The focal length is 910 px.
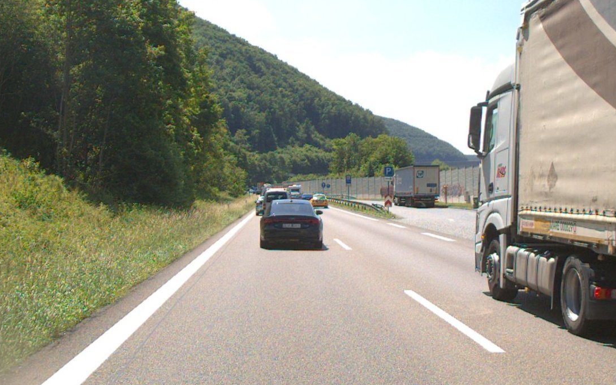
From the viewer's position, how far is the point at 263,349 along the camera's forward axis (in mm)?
9343

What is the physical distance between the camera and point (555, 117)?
37.4ft

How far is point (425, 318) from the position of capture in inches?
460

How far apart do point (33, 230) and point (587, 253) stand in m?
14.2

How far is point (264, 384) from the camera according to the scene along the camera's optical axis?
750 cm

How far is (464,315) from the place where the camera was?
12.1 meters

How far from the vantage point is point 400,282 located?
16684mm

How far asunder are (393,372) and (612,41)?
4132 millimetres

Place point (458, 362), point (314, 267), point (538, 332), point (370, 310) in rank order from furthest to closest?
point (314, 267), point (370, 310), point (538, 332), point (458, 362)

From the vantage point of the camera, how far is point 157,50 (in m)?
54.6

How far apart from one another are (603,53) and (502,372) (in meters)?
3.69

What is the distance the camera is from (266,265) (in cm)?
2034

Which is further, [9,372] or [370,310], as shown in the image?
[370,310]

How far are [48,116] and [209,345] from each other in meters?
39.7

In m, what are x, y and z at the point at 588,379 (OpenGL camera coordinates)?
(2.42, -1.53, -7.92)

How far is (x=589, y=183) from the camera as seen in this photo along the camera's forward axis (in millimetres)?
10167

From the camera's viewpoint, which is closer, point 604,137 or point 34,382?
point 34,382

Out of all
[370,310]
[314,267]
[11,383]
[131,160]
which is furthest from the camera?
[131,160]

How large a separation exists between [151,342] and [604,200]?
197 inches

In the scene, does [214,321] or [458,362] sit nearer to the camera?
[458,362]

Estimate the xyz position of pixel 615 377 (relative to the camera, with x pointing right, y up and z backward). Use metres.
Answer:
(2.69, -1.54, -8.02)

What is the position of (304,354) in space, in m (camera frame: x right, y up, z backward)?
(-0.03, -1.50, -8.87)

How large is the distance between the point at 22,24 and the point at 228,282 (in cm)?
3675
